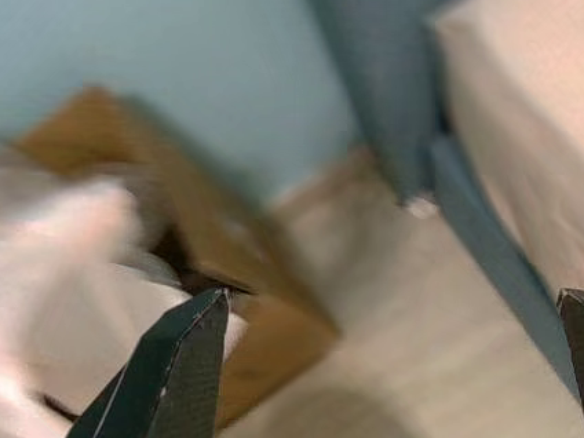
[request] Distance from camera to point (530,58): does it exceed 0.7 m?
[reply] no
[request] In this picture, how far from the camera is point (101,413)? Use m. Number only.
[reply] 0.076
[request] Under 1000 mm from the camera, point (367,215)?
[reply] yes
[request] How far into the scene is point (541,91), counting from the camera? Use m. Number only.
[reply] 0.359
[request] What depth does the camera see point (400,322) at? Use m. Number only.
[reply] 0.792
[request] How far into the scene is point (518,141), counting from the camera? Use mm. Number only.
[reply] 376
